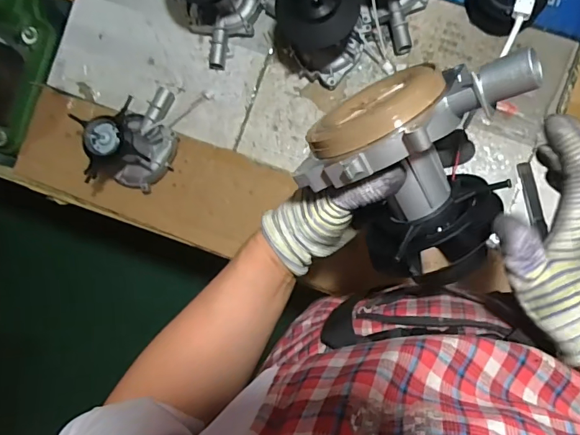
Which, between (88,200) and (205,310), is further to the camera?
(88,200)

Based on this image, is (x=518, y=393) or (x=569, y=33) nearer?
(x=518, y=393)

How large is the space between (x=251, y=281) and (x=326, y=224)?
80mm

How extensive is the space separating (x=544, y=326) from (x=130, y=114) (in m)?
0.640

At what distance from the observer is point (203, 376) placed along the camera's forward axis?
1.142 ft

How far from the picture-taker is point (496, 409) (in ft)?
0.684

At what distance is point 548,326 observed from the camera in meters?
0.292

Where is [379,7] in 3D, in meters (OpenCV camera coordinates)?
(0.135, -0.303, 0.650)

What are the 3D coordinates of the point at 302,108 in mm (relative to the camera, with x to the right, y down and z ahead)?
(24, -165, 692)

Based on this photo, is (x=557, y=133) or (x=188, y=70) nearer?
(x=557, y=133)

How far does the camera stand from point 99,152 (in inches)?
25.29

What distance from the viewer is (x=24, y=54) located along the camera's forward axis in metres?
0.761

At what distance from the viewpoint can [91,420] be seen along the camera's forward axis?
304 mm

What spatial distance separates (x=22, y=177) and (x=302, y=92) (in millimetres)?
472

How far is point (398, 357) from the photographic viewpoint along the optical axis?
8.76 inches

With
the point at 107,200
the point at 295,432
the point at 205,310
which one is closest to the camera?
the point at 295,432

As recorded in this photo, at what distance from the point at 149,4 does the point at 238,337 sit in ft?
1.992

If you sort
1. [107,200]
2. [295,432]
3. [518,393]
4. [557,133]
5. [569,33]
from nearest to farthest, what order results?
[295,432], [518,393], [557,133], [569,33], [107,200]

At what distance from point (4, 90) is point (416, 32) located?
2.096 ft

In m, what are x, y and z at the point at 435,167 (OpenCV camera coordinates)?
(0.102, -0.034, 0.299)

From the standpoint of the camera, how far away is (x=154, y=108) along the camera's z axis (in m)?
0.711

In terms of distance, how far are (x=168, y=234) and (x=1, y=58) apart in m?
0.365

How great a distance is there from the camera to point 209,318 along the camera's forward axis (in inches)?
13.89
